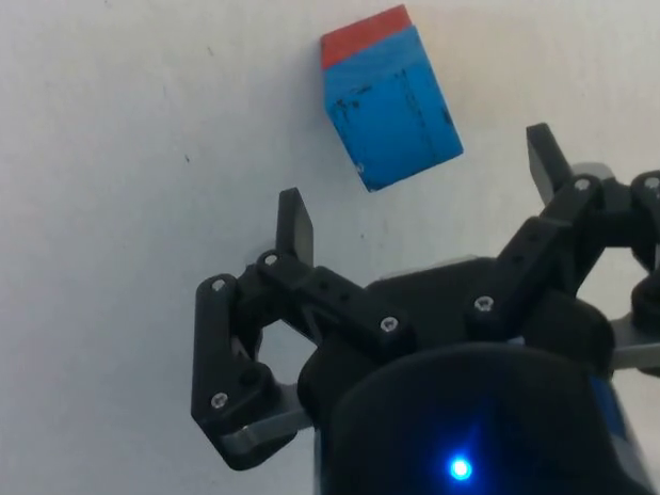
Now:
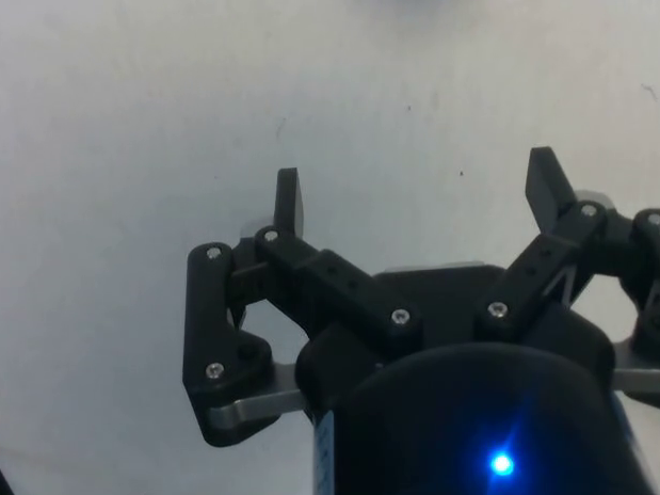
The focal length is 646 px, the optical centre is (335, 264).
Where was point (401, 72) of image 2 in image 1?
[349, 209]
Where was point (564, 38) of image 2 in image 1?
[495, 168]
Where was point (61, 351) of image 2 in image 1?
[76, 459]
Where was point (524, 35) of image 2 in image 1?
[457, 169]
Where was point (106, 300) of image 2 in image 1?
[110, 415]
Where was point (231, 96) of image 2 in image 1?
[198, 243]
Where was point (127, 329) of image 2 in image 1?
[132, 437]
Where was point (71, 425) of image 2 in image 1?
out of view
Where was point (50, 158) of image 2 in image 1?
[43, 307]
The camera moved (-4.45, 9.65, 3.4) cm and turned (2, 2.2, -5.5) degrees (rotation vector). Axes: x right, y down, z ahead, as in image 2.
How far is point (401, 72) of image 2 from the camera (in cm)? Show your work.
Same point in image 1: (349, 209)
Lens distortion: small
With the camera's turn undone = (349, 209) rotated by (-2, -2.2, 5.5) degrees = (328, 232)
Disparity in y = 232 - 72 = 160 px
Pixels from centre = 232 - 264 = -32 px
Depth = (focal length * move down - pixels from centre * move ahead) / disparity = (646 * 9.65 - (-32) * 3.4) / 160 = (6233.9 - (-108.8)) / 160 = 6342.7 / 160 = 39.6 cm
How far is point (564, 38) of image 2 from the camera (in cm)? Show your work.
Same point in image 1: (495, 168)
Lens distortion: small
With the camera's turn undone = (495, 168) rotated by (-2, -2.2, 5.5) degrees = (476, 206)
Disparity in y = 206 - 38 = 168 px
Pixels from centre = 206 - 264 = -58 px
Depth = (focal length * move down - pixels from centre * move ahead) / disparity = (646 * 9.65 - (-58) * 3.4) / 168 = (6233.9 - (-197.2)) / 168 = 6431.1 / 168 = 38.3 cm
